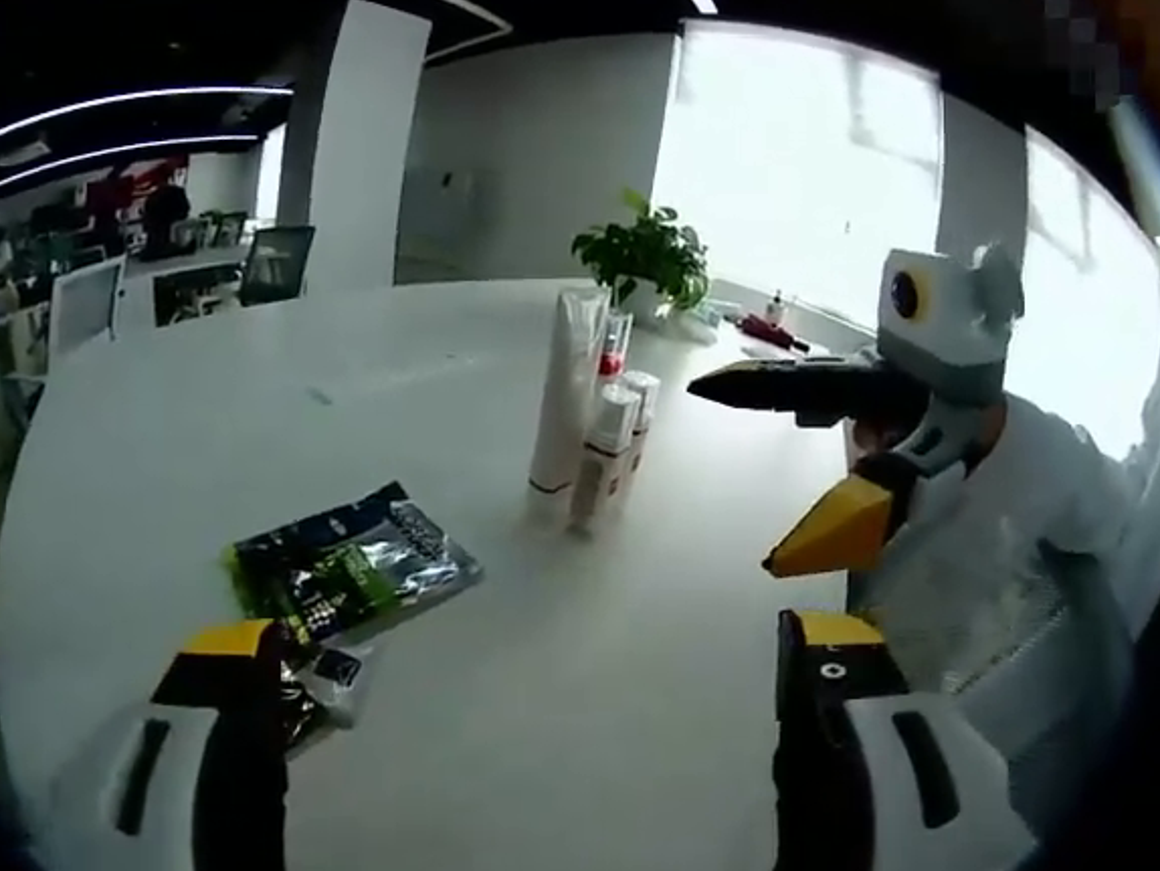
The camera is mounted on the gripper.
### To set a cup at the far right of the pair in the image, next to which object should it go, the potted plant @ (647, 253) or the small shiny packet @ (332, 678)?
The potted plant

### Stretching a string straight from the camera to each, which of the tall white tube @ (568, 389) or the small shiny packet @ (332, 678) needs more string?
The tall white tube

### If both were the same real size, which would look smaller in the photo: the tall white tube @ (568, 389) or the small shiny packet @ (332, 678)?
The tall white tube

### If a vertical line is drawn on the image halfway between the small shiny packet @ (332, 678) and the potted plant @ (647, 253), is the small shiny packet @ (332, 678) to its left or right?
Left

